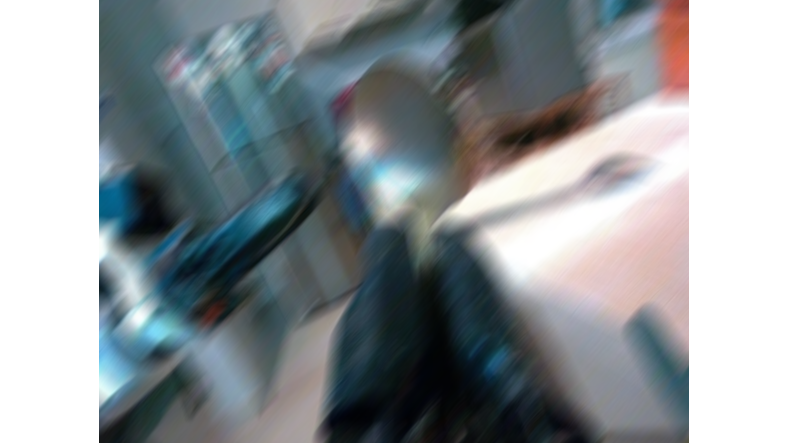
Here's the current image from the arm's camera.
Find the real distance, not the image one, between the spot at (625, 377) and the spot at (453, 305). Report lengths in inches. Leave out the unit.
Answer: 6.1
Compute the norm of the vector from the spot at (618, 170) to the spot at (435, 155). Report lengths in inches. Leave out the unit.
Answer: 10.2
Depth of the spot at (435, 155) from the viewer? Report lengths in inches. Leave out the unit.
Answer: 4.4
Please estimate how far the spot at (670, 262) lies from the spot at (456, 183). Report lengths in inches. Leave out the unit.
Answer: 6.1
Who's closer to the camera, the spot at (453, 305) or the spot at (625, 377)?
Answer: spot at (453, 305)
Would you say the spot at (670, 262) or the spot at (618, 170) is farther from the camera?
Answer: spot at (618, 170)
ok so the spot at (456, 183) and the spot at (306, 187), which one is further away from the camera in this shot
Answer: spot at (306, 187)
